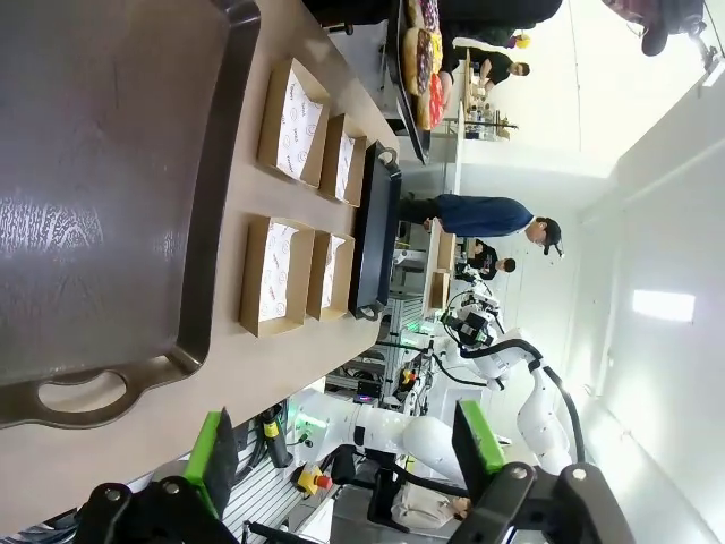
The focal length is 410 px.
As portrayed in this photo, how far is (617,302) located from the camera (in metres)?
3.363

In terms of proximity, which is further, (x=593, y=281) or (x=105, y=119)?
(x=593, y=281)

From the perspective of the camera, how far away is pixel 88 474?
0.869 ft

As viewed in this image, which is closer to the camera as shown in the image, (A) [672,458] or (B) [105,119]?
(B) [105,119]

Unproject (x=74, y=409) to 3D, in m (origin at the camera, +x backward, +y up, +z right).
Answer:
(-0.249, -0.098, -0.213)

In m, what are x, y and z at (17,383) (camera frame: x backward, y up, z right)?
(-0.204, -0.070, -0.229)

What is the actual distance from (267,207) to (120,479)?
1.209 ft

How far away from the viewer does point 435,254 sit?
270.5 cm

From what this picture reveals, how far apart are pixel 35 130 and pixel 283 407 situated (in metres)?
0.836

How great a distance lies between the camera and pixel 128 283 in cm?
30.6

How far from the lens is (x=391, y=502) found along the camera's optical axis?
9.520 feet

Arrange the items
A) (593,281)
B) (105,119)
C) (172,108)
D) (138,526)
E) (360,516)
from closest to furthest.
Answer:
(138,526) < (105,119) < (172,108) < (360,516) < (593,281)

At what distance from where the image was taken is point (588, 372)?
3.884 metres

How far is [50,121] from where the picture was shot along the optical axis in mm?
207

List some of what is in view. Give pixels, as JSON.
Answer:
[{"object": "donuts", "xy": [425, 62]}]

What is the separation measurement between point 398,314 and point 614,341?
2201mm

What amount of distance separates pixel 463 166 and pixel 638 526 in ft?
12.477

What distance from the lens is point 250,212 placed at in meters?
0.487
